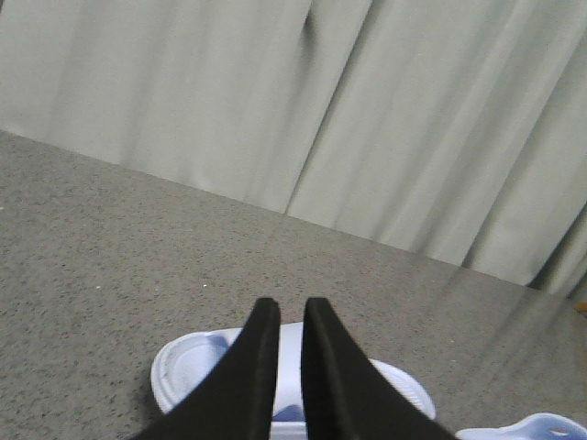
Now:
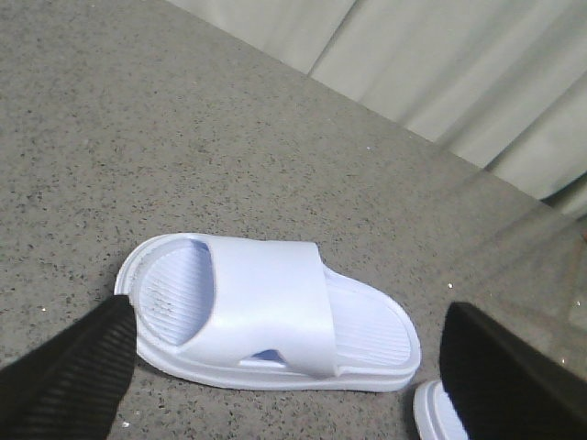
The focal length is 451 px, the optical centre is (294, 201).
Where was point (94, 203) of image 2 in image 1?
[123, 326]
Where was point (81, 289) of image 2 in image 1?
[121, 391]
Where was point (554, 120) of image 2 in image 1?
[505, 211]
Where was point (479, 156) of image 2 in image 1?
[452, 255]
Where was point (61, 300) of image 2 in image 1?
[106, 401]
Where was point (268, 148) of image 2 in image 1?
[261, 269]
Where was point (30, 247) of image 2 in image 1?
[76, 363]
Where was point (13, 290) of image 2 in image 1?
[66, 396]
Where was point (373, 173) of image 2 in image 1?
[359, 279]
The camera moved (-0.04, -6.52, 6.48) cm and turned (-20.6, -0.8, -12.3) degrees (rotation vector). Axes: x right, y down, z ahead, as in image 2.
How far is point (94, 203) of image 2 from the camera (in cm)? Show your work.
In image 1: (123, 326)
Lens distortion: small
With the camera's turn undone = (123, 326) rotated by (20.6, 0.8, 12.3) degrees = (128, 124)
Disparity in y = 124 − 203 = -79 px
Pixels from centre = 124 − 201 = -77 px
Depth = (focal length × move down − pixels from centre × move ahead) / disparity = (451 × (-6.52) − (-77) × 6.48) / (-79) = (-2940.52 − (-498.96)) / (-79) = -2441.56 / (-79) = 30.9 cm
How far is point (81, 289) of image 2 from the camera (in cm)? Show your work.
In image 1: (121, 391)
Lens distortion: small
With the camera's turn undone = (121, 391) rotated by (20.6, 0.8, 12.3) degrees = (122, 183)
Disparity in y = 183 − 289 = -106 px
Pixels from centre = 183 − 201 = -18 px
Depth = (focal length × move down − pixels from centre × move ahead) / disparity = (451 × (-6.52) − (-18) × 6.48) / (-106) = (-2940.52 − (-116.64)) / (-106) = -2823.88 / (-106) = 26.6 cm
